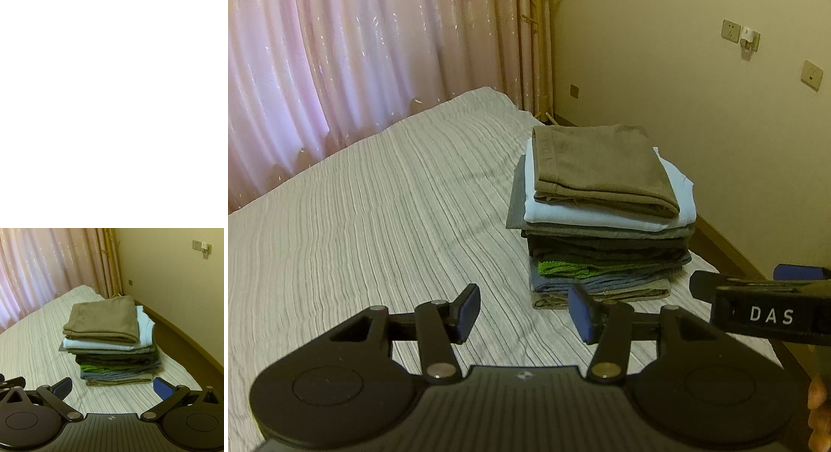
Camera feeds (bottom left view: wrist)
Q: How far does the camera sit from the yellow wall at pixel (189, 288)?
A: About 97.6 cm.
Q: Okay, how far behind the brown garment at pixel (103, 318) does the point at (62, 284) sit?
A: About 105.8 cm.
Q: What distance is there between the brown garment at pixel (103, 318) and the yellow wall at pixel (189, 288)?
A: About 104.4 cm.
